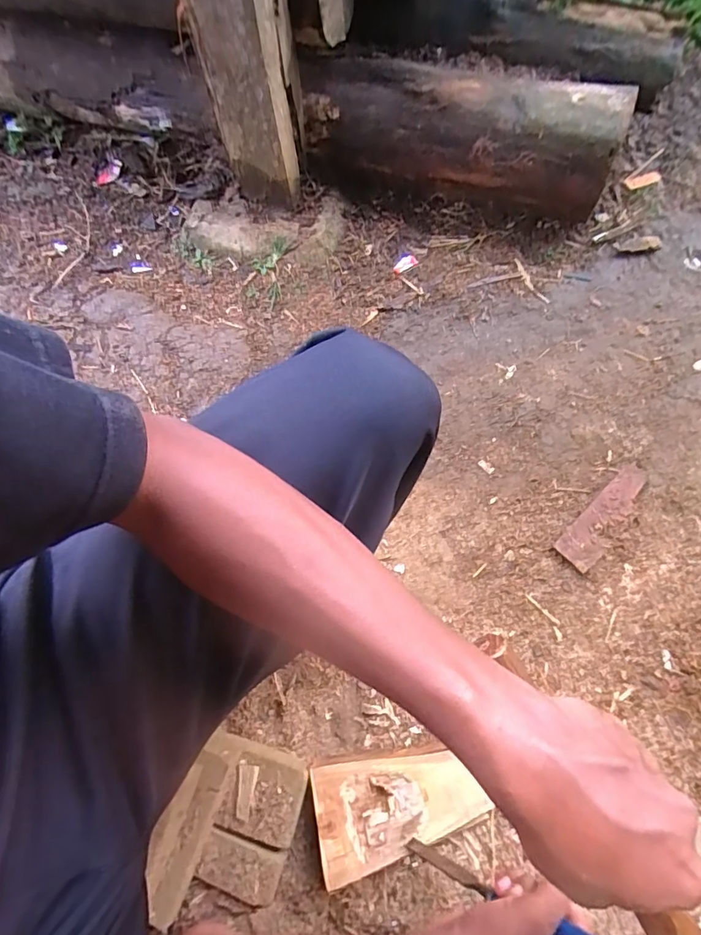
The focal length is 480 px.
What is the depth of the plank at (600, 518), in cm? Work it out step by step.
Endpoints: (645, 473), (566, 560)
Actual size ≈ 16.4 cm
Size in pixels = sqrt((645 - 566)^2 + (560 - 473)^2) = 118 px
Depth = focal length * actual size / size in pixels = 480 * 16.4 / 118 = 66.7 cm
